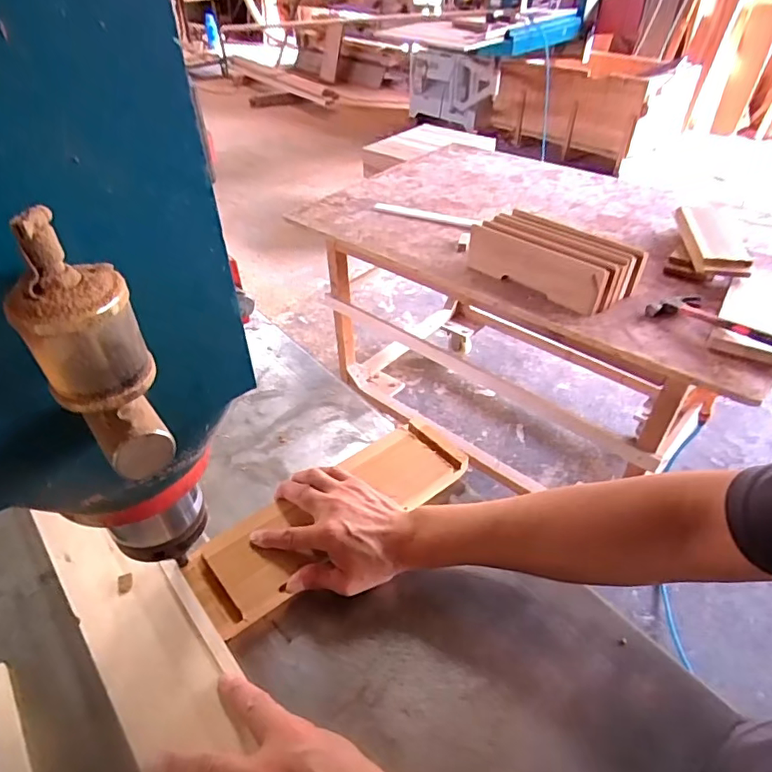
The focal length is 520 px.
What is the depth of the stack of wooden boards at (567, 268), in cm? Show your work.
Edge pixels: (470, 231), (633, 289)
Physical size ≈ 37.1 cm
Apparent size = √((633 - 470)² + (289 - 231)²) = 173 px
Depth = focal length × physical size / apparent size = 520 × 37.1 / 173 = 111.5 cm
